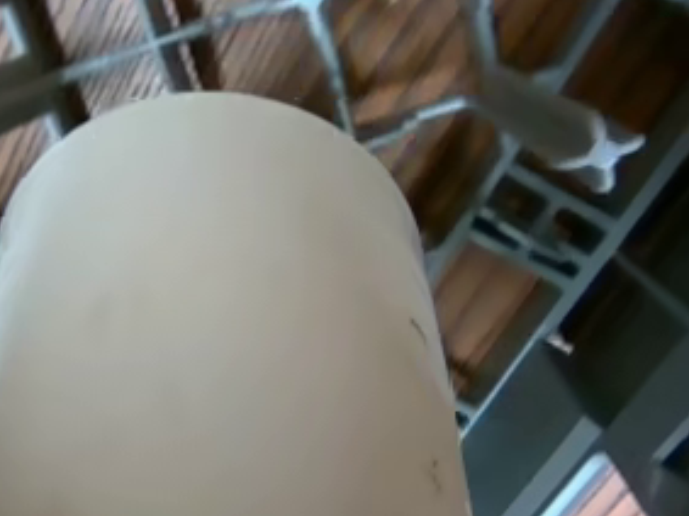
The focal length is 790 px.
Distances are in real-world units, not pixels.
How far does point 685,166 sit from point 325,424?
0.17 metres

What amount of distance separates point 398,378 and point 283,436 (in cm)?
1.8

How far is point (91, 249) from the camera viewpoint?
0.290 ft

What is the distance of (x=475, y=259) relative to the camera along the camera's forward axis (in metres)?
0.23

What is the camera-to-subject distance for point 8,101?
17.0cm

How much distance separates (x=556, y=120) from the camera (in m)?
0.15

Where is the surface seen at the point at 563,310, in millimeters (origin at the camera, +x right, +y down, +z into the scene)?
(58, 15, 227)

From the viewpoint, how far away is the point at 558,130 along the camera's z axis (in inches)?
5.74

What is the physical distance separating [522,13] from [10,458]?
17.0 centimetres

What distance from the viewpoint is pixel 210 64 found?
207mm

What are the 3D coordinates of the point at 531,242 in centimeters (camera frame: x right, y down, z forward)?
(4.8, -0.4, 22.2)

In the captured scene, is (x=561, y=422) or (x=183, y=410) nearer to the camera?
(x=183, y=410)

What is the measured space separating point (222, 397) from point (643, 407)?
132 millimetres

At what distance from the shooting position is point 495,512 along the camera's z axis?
0.680 feet

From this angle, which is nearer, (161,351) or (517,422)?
(161,351)

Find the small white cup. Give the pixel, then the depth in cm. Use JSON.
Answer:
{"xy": [205, 427], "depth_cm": 7.5}

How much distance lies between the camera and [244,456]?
7.4cm

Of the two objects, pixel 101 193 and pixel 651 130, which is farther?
pixel 651 130
